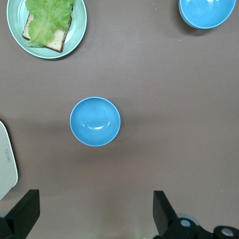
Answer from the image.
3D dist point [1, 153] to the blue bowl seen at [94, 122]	26cm
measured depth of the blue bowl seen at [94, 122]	55cm
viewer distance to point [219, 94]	56cm
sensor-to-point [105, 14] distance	50cm
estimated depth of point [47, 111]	54cm
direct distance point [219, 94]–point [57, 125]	47cm
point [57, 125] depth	55cm
